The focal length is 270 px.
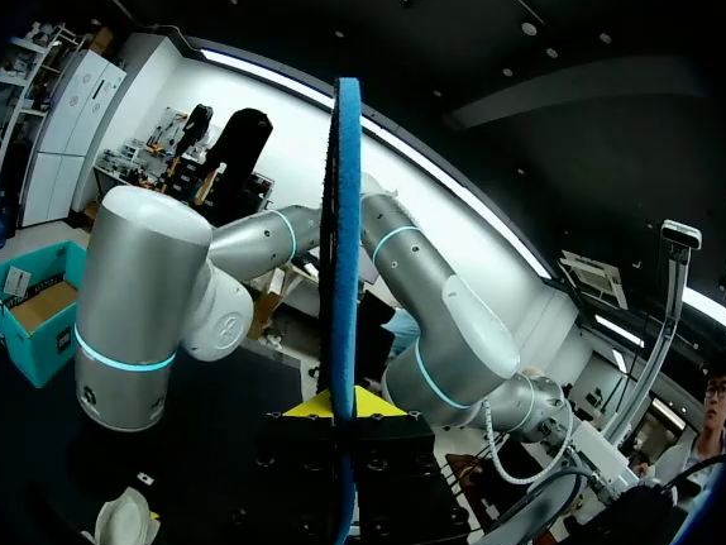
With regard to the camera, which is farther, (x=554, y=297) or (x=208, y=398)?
(x=554, y=297)

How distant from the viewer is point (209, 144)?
254.2 centimetres

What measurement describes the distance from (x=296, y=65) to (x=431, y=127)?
175.6 centimetres

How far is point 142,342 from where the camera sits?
4.91 inches

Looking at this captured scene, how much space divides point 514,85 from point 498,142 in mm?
1541

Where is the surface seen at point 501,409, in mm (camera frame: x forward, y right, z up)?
(357, 233, -220)

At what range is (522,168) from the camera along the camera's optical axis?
3.071 metres

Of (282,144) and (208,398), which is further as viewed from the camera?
(282,144)

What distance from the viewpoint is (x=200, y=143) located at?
8.066ft

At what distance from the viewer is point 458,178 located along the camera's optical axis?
3053 millimetres

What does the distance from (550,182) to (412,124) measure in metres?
2.083

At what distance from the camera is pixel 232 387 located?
66.7 centimetres

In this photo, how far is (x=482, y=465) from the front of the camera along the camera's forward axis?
0.814 metres

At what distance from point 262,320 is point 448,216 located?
2729mm

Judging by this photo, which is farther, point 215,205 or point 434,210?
point 434,210

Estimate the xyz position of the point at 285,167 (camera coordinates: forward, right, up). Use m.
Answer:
(2.862, -0.890, 1.236)

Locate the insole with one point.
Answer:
(345, 229)

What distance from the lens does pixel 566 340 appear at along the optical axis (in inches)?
163.72
